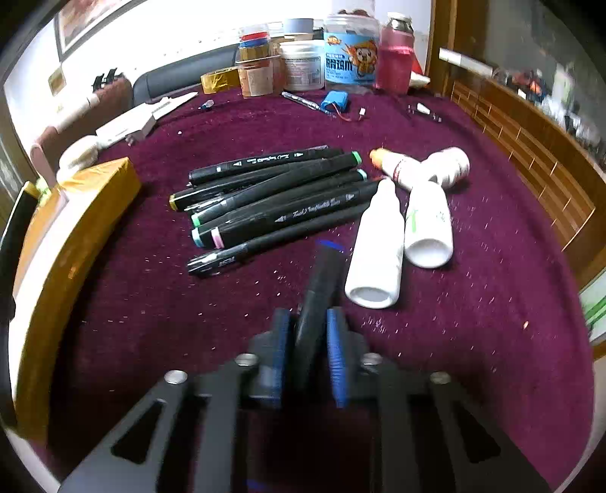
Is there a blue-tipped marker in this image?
yep

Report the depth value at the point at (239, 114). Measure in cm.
31.8

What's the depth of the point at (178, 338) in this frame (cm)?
12.5

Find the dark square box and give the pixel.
no dark square box in this image

